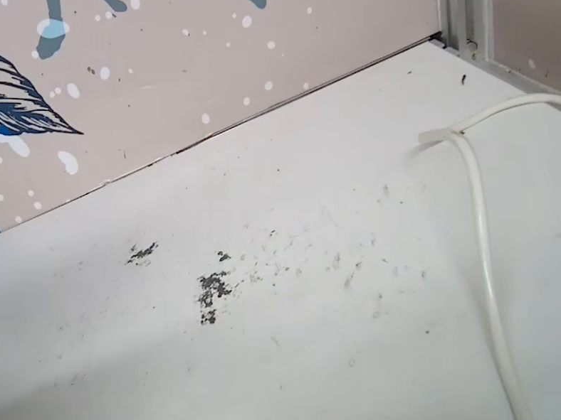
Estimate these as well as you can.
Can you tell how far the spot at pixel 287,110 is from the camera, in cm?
51.3 cm.
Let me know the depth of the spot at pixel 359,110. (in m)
0.470 m.
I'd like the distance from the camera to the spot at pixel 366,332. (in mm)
278 mm.
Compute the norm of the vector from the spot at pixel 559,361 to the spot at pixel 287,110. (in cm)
34.2 cm.
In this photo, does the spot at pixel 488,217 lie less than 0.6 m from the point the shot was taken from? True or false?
True.
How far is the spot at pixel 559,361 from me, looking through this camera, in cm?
24.0 cm.
